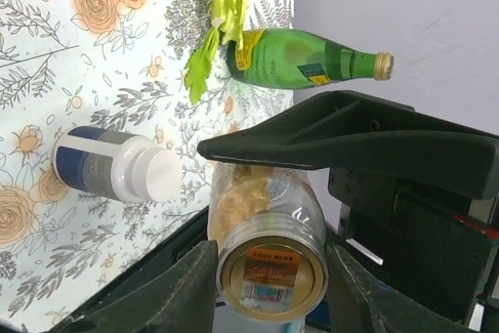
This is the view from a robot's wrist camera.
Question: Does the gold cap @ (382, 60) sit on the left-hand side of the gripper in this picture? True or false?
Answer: False.

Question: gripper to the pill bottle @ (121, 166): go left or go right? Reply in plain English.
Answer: Measured against the claw, the pill bottle @ (121, 166) lies left.

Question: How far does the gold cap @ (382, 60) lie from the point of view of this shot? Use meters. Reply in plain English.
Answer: The camera sees the gold cap @ (382, 60) at a depth of 0.418 m.

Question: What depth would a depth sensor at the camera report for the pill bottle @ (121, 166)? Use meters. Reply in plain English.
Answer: Judging by eye, the pill bottle @ (121, 166) is 0.271 m from the camera.

